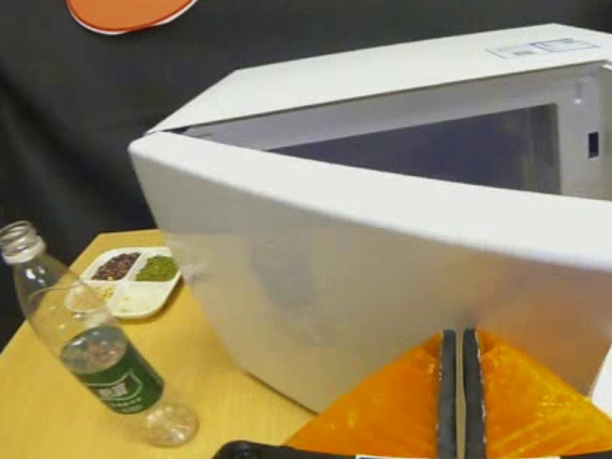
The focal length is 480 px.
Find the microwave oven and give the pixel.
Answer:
(479, 136)

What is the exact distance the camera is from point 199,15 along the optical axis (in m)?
0.666

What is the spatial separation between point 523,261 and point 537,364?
3.5 centimetres

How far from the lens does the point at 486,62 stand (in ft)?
1.001

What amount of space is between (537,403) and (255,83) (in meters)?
0.357

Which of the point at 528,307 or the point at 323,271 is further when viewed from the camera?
the point at 323,271

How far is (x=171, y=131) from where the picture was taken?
11.94 inches

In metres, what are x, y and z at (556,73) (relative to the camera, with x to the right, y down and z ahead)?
(0.165, -0.117, 0.267)

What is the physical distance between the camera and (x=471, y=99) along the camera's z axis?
283 millimetres

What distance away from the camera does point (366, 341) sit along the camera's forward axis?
0.201 m

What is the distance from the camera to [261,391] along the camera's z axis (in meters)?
0.386

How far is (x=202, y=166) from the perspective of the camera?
0.740 feet

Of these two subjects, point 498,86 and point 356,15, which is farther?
point 356,15

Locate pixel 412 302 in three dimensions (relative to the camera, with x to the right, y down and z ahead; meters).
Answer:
(0.035, 0.030, 0.161)

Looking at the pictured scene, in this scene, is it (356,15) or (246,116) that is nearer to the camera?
(246,116)

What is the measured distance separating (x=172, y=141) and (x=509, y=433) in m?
0.244

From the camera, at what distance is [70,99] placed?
71.5cm

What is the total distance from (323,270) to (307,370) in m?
0.118
